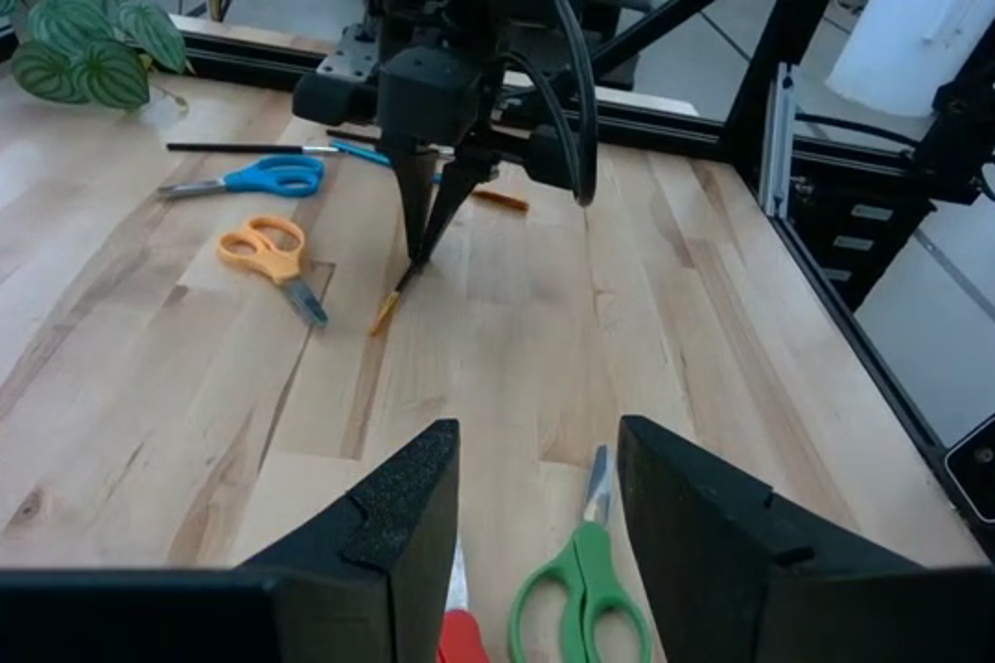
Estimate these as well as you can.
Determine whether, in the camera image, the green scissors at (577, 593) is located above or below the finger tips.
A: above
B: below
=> B
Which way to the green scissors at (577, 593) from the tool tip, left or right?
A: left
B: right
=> B
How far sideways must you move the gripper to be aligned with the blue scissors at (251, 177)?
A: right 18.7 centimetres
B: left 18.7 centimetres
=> B
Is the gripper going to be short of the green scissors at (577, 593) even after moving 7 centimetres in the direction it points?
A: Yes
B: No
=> A
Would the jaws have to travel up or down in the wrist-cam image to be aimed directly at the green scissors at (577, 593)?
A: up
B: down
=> B
